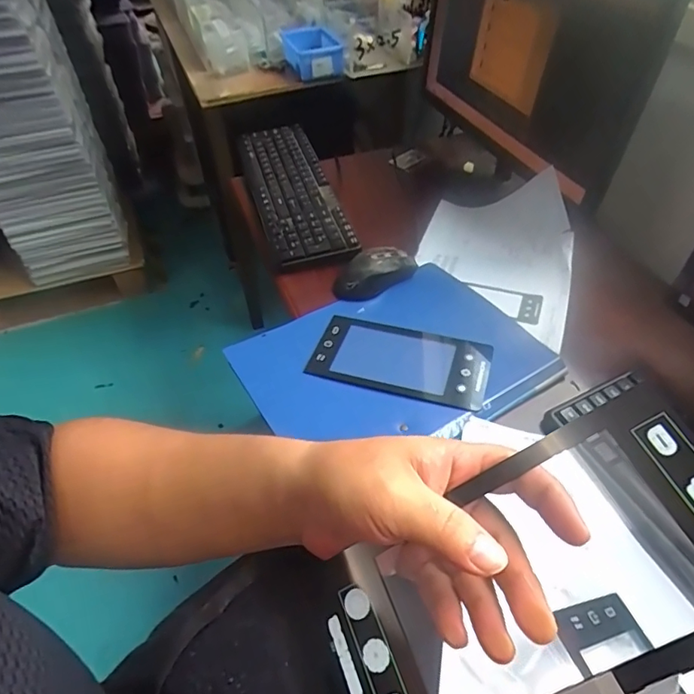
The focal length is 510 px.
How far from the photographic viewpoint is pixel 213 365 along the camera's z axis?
148.0 cm

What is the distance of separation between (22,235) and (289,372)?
1213 millimetres

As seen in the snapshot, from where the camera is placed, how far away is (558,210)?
26.46 inches

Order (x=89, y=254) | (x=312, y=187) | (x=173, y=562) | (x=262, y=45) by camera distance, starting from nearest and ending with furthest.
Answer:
(x=173, y=562), (x=312, y=187), (x=262, y=45), (x=89, y=254)

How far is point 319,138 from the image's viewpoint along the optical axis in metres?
1.226

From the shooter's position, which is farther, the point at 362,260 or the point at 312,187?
the point at 312,187

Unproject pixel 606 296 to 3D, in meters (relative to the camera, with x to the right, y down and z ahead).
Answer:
(0.307, -0.059, 0.609)

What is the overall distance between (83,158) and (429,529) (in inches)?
55.31

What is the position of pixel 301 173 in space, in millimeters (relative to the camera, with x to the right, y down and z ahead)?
(-74, -281, 832)

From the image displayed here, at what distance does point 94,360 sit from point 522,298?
1.314 metres

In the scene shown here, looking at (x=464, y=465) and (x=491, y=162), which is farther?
(x=491, y=162)

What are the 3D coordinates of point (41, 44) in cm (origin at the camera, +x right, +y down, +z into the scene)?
(-78.0, -77.4, 131.2)

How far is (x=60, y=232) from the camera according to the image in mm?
1424

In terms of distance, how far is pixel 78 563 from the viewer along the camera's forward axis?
0.342 m

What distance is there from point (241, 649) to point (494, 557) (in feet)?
1.151

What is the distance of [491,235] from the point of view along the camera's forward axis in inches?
28.80

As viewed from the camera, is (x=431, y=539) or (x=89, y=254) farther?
(x=89, y=254)

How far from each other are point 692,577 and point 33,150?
5.074ft

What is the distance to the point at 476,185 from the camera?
33.67 inches

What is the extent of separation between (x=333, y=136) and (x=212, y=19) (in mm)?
349

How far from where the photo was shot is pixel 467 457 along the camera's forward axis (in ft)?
0.837

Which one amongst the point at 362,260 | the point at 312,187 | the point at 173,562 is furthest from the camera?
the point at 312,187

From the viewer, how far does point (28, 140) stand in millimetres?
1291
